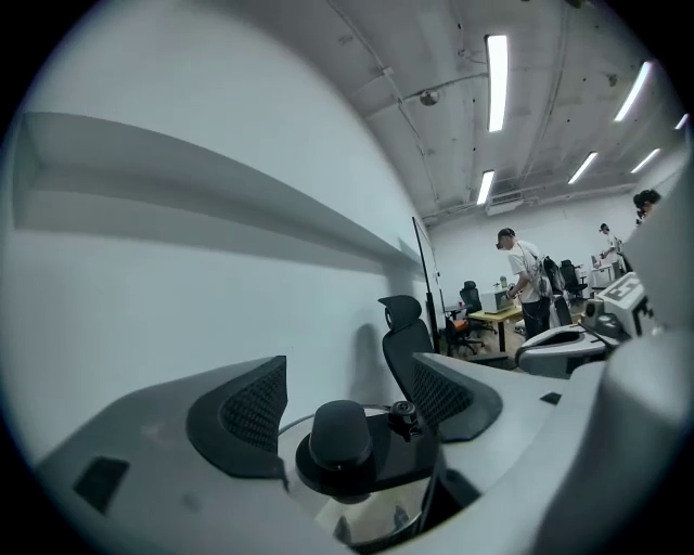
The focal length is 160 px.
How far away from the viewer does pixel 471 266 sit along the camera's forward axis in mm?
3591

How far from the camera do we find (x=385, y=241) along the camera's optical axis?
36.01 inches

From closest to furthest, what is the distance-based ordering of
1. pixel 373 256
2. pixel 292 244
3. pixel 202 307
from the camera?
pixel 202 307
pixel 292 244
pixel 373 256

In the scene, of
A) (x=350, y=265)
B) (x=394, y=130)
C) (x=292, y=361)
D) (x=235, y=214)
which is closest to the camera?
(x=235, y=214)

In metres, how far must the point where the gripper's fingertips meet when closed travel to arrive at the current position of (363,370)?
0.767

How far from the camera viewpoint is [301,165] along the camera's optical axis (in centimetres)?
42.8

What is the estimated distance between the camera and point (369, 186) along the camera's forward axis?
2.968 ft

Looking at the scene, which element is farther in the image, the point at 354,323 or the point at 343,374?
the point at 354,323

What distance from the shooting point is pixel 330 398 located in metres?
0.537

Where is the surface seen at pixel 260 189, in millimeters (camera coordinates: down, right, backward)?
(-227, -227, -363)

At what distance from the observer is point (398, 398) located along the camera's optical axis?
1.009 meters

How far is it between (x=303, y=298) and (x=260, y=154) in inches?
17.53

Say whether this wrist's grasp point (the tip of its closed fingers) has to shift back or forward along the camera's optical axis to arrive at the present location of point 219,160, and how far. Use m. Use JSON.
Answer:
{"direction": "forward", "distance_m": 0.131}

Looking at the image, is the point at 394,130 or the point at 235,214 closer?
the point at 235,214

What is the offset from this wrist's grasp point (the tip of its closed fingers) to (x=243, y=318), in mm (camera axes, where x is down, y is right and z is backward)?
(53, -281, -265)

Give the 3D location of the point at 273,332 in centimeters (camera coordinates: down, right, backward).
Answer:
(16.0, -21.8, -43.8)

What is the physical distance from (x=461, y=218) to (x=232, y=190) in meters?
5.120

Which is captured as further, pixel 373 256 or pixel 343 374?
pixel 373 256

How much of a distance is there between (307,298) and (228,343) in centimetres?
29.6

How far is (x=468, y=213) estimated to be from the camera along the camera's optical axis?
3.768 m

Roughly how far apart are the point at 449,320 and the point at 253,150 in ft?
9.358

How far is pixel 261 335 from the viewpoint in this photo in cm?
40.5

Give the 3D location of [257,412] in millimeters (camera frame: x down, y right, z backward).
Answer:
(59, -40, -54)

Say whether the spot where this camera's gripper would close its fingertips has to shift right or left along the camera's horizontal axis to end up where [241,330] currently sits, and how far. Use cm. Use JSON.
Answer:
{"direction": "left", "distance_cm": 28.2}

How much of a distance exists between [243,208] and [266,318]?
1.081 ft

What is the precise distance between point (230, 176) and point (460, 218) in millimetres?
5136

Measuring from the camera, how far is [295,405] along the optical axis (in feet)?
1.380
